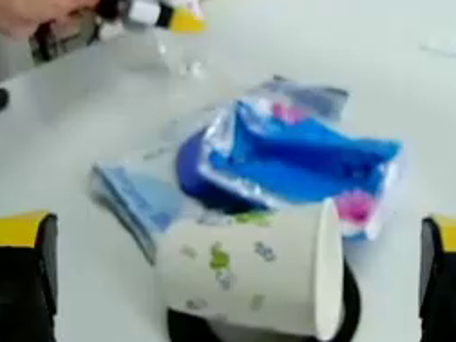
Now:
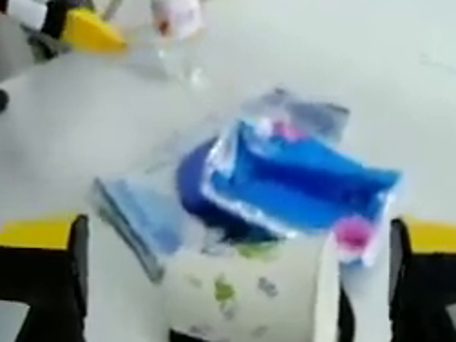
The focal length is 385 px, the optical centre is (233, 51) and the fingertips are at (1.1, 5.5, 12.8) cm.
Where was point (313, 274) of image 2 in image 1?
[312, 238]
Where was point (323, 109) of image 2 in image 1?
[321, 93]
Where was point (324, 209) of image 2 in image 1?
[325, 183]
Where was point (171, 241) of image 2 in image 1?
[169, 223]
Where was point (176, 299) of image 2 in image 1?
[171, 274]
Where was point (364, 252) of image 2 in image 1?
[367, 224]
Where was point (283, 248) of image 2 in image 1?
[280, 215]
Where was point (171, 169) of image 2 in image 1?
[169, 156]
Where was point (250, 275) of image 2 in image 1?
[246, 241]
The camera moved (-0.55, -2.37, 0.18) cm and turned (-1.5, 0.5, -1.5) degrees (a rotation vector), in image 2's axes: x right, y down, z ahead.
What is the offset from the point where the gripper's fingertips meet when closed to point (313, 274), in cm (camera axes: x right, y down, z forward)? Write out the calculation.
Match in image 1: (312, 238)
Lens distortion: too large to triangulate
Depth ≈ 14.5 cm
Right of the camera ≈ 3.5 cm
Down from the camera ≈ 9.7 cm
From the fingertips = (right, down, depth) - fingertips = (3.5, 9.7, 14.5) - (1.1, 5.5, 12.8) = (2.4, 4.2, 1.7) cm
Would closing now pinch that exact spot? no
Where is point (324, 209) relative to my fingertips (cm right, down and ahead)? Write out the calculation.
Match in image 1: (325, 183)
Lens distortion: too large to triangulate
Depth ≈ 24.2 cm
Right of the camera ≈ 6.2 cm
Down from the camera ≈ 10.7 cm
From the fingertips = (right, down, depth) - fingertips = (6.2, 10.7, 24.2) - (1.1, 5.5, 12.8) = (5.1, 5.2, 11.4) cm
Would closing now pinch that exact spot? no
